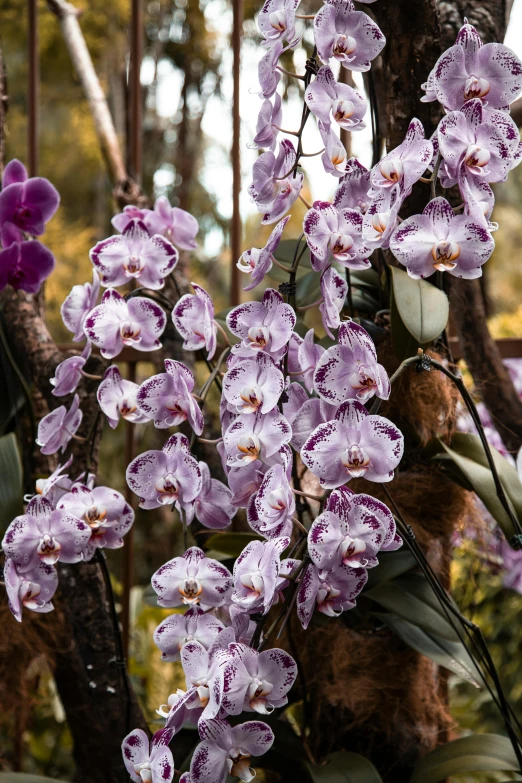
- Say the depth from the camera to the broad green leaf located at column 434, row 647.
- About 1032 millimetres.
